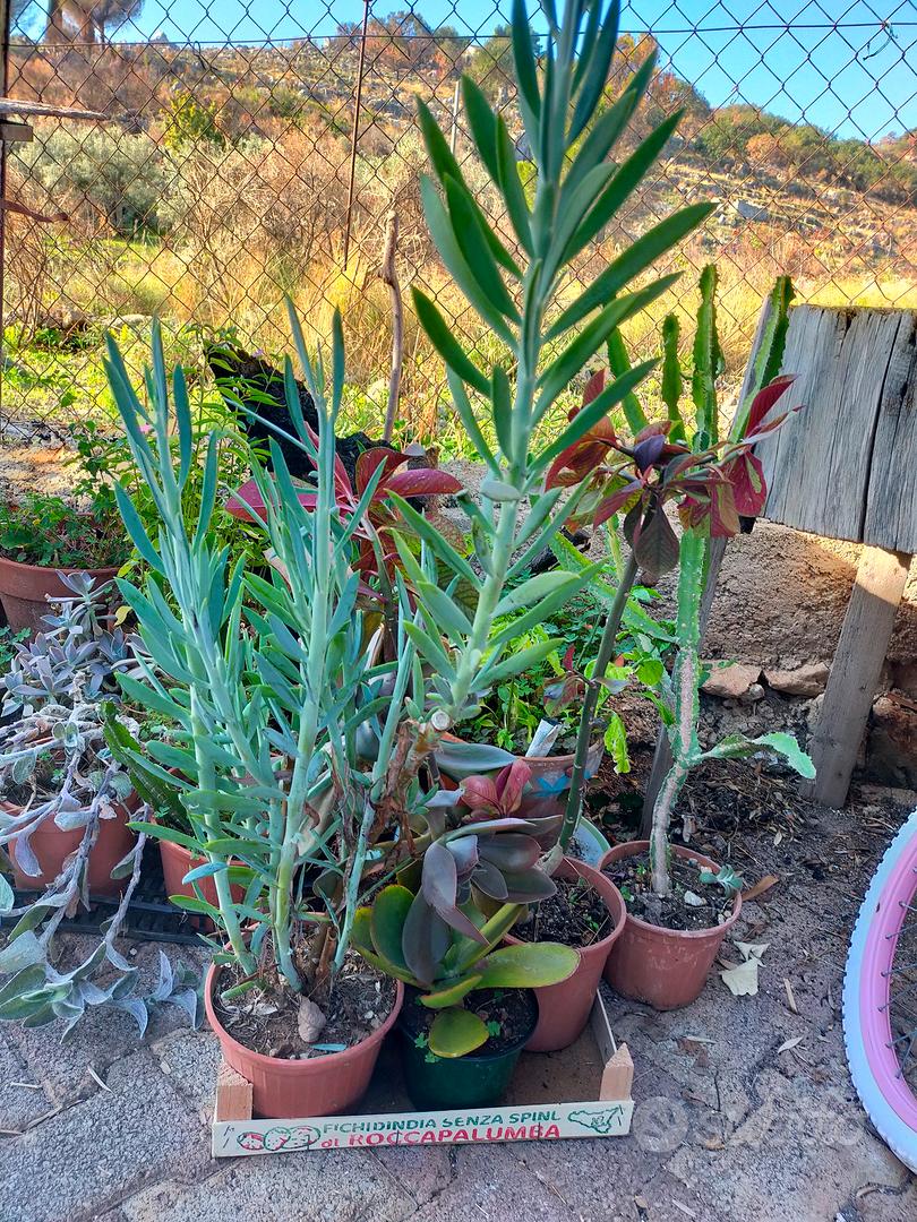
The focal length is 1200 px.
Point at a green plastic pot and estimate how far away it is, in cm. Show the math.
Location: (461, 1070)
Endpoints: (405, 1085), (528, 1042)
Apparent span = √((528 − 405)² + (1085 − 1042)²) = 130 px
Real span ≈ 10.0 cm
Distance from the camera = focal length × real span / apparent span = 1200 × 10.0 / 130 = 92.3 cm
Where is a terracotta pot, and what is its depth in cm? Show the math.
Location: (302, 1077)
Endpoints: (224, 1057), (370, 1074)
Apparent span = √((370 − 224)² + (1074 − 1057)²) = 147 px
Real span ≈ 10.9 cm
Distance from the camera = focal length × real span / apparent span = 1200 × 10.9 / 147 = 89.0 cm
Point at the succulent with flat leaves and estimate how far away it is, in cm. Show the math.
Location: (454, 949)
Endpoints: (376, 901), (554, 983)
Apparent span = √((554 − 376)² + (983 − 901)²) = 196 px
Real span ≈ 14.4 cm
Distance from the camera = focal length × real span / apparent span = 1200 × 14.4 / 196 = 88.2 cm
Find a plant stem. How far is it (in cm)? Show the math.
Location: (683, 702)
Endpoints: (660, 892), (697, 533)
Apparent span = √((697 − 660)² + (892 − 533)²) = 361 px
Real span ≈ 31.0 cm
Distance from the camera = focal length × real span / apparent span = 1200 × 31.0 / 361 = 103.0 cm
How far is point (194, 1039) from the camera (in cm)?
99.9
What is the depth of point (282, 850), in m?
0.806
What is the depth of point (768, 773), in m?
1.367
